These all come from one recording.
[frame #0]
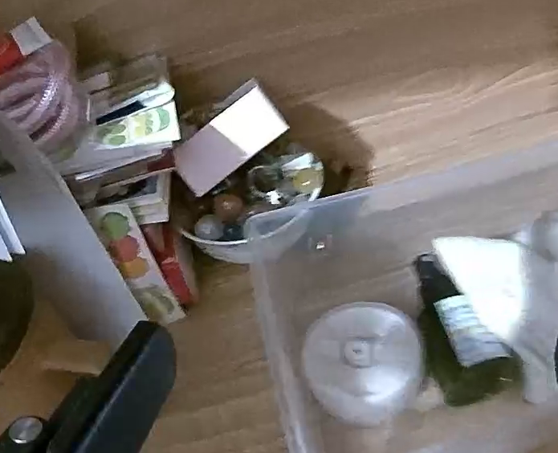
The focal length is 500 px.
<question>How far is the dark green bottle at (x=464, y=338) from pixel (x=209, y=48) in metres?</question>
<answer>0.249</answer>
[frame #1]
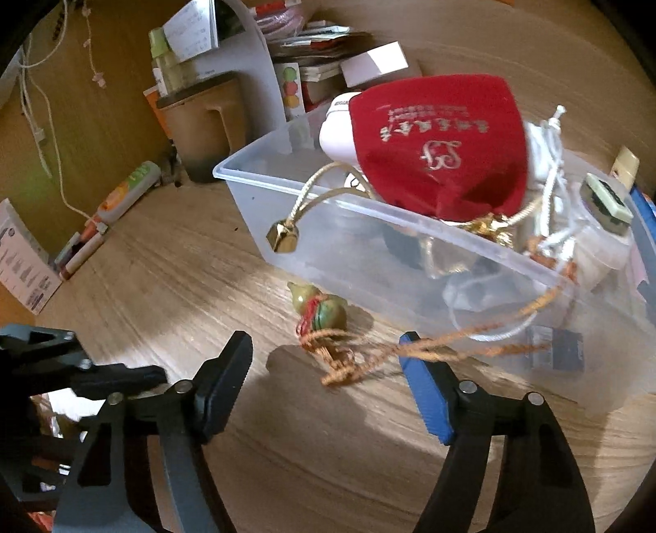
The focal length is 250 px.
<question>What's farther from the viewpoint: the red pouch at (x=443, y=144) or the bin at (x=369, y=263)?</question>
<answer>bin</answer>
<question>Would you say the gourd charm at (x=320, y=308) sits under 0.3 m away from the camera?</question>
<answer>Yes.</answer>
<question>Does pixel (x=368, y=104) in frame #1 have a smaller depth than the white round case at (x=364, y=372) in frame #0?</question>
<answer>Yes.</answer>
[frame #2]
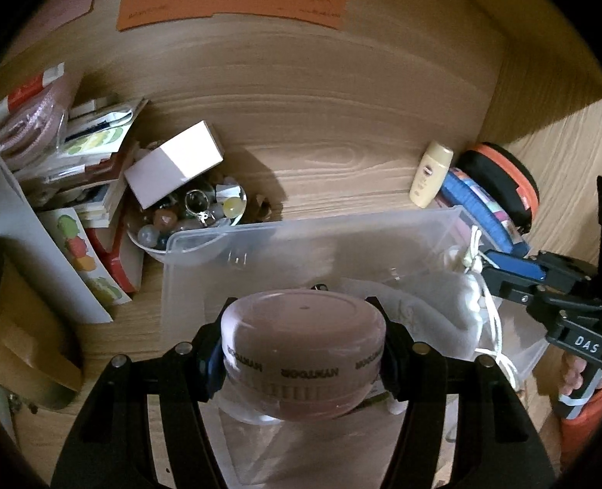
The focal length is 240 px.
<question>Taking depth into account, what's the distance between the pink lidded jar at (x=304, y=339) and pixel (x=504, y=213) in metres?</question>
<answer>0.342</answer>
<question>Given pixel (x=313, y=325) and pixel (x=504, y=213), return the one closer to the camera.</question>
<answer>pixel (x=313, y=325)</answer>
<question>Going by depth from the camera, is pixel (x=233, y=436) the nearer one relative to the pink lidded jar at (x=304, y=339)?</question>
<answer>No.</answer>
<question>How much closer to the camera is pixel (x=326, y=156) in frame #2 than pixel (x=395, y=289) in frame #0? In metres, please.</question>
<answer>0.048</answer>
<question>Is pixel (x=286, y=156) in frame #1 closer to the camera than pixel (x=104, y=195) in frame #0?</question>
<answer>Yes.</answer>
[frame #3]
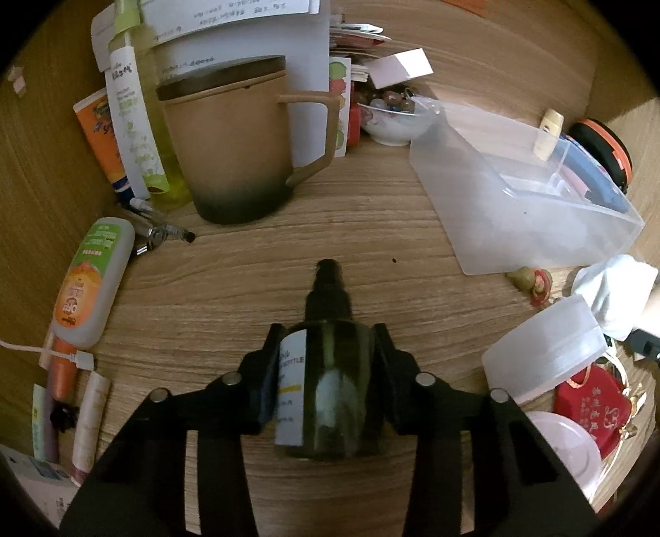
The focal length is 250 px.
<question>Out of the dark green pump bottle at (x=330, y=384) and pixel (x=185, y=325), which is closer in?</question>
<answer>dark green pump bottle at (x=330, y=384)</answer>
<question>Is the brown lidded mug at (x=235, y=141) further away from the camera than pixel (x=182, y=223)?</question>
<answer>No.</answer>
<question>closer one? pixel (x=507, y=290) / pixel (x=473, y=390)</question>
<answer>pixel (x=473, y=390)</answer>
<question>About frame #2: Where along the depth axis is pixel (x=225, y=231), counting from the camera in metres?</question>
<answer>0.138</answer>
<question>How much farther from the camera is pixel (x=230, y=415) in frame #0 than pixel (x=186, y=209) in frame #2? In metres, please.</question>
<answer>0.113</answer>
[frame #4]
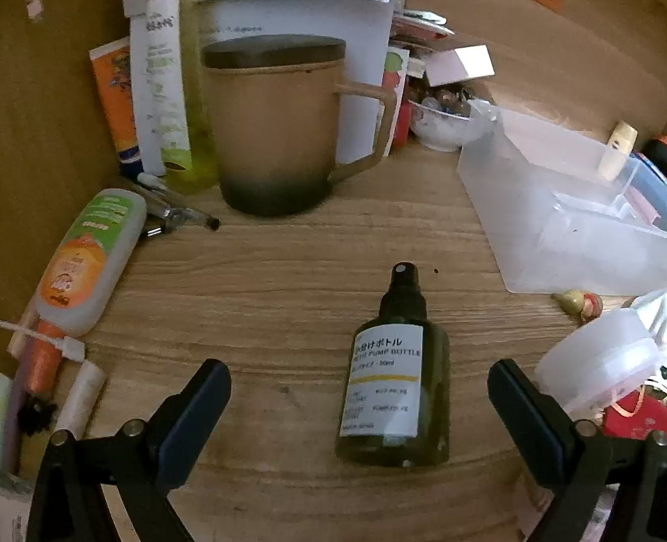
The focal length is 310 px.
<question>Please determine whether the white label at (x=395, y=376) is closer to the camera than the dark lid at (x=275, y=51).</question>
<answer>Yes.</answer>
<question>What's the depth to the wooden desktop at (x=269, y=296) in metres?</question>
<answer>0.167</answer>
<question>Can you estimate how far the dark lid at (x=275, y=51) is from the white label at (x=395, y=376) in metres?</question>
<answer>0.156</answer>
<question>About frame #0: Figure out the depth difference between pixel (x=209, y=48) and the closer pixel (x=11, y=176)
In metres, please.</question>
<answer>0.118</answer>
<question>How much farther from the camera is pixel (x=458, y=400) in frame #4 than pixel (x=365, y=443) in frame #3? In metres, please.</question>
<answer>0.065</answer>
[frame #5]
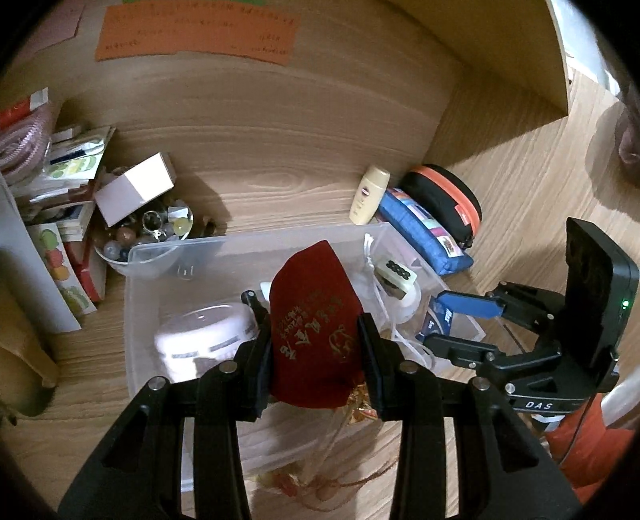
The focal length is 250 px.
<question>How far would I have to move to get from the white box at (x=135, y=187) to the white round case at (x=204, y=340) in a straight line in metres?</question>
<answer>0.147</answer>
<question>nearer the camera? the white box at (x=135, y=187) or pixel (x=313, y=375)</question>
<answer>pixel (x=313, y=375)</answer>
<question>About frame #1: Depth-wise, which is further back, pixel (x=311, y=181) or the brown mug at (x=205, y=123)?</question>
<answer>brown mug at (x=205, y=123)</answer>
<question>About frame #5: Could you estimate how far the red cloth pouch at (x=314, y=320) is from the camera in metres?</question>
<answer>0.099</answer>
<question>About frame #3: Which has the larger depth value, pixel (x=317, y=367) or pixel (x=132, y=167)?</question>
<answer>pixel (x=132, y=167)</answer>
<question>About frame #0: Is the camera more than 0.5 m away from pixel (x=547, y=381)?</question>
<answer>No.</answer>
